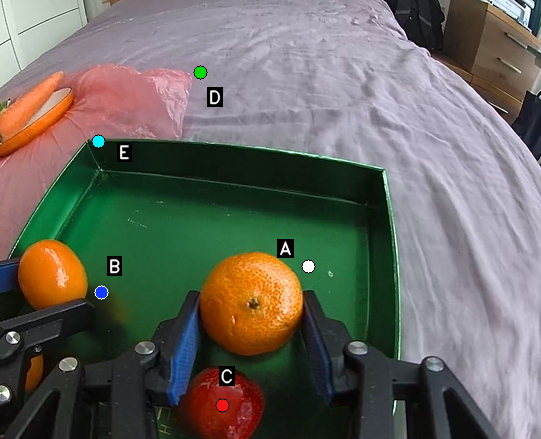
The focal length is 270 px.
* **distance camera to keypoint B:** 129 millimeters
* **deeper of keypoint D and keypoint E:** keypoint D
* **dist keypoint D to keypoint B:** 308 millimeters
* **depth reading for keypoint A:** 148 millimeters
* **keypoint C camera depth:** 78 millimeters
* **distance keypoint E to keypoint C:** 194 millimeters
